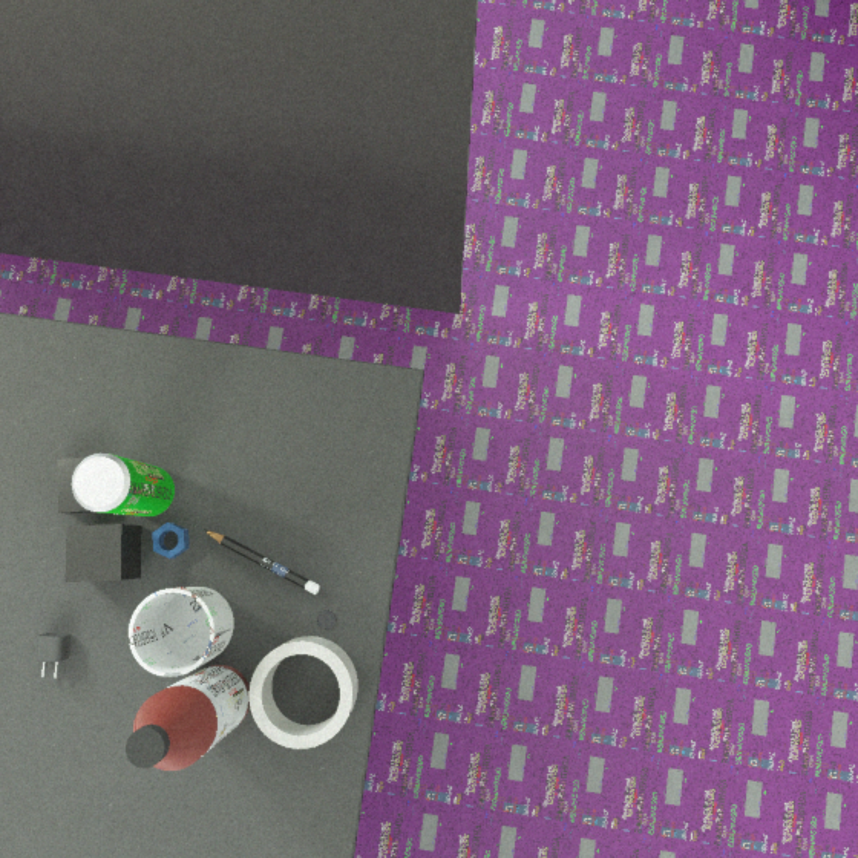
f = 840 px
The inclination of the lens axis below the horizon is 82 degrees.
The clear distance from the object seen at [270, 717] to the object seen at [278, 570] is 4 cm.
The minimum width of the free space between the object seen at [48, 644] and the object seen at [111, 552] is 6 cm.
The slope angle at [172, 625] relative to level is 0 degrees.
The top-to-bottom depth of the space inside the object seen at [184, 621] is 7 cm.
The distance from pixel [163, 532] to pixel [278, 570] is 12 cm.
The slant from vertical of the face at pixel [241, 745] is 90 degrees.
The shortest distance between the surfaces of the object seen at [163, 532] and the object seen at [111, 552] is 2 cm.
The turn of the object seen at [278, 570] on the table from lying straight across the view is 27 degrees.
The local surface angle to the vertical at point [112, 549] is 88 degrees.
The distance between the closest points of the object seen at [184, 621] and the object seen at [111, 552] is 4 cm.
